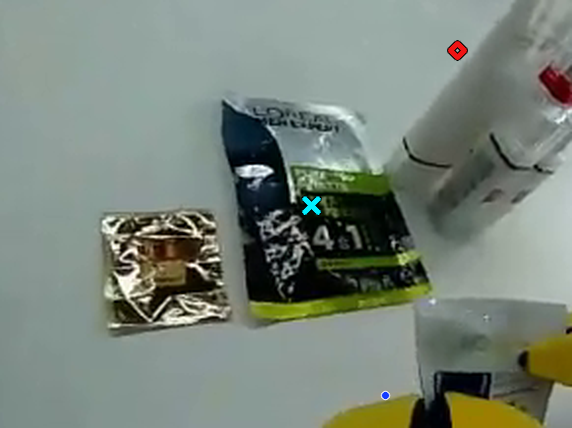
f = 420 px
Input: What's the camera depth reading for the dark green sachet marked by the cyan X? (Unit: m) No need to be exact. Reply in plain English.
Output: It's 0.25 m away.
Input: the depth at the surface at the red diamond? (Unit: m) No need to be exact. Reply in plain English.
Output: Around 0.48 m.
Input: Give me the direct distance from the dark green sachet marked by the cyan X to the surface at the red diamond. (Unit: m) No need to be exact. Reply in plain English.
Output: About 0.37 m, straight-line.
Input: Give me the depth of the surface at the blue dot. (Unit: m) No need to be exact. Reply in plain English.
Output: About 0.20 m.
